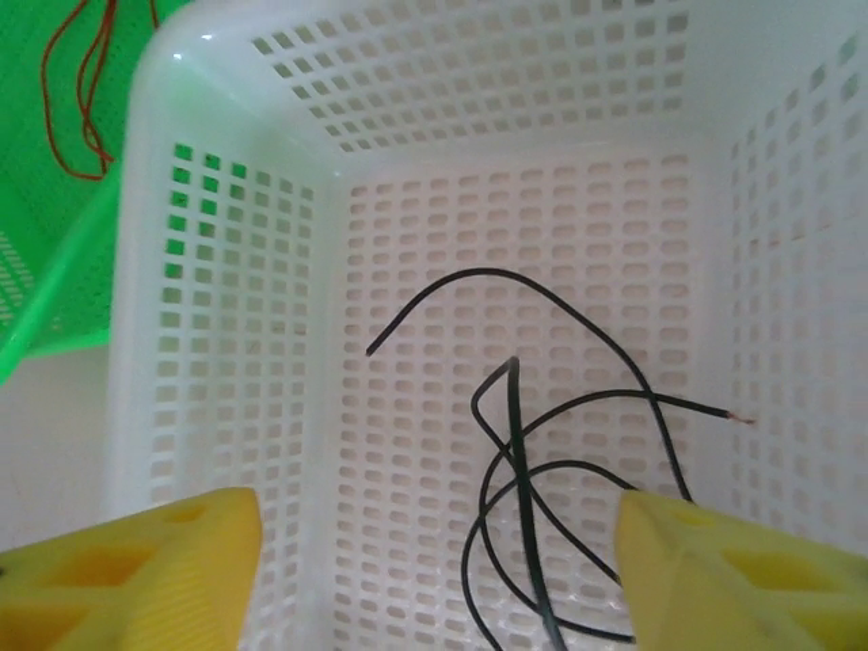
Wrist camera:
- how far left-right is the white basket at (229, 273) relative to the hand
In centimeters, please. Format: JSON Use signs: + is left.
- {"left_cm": 9.5}
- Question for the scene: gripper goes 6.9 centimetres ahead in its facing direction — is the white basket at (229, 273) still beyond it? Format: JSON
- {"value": true}
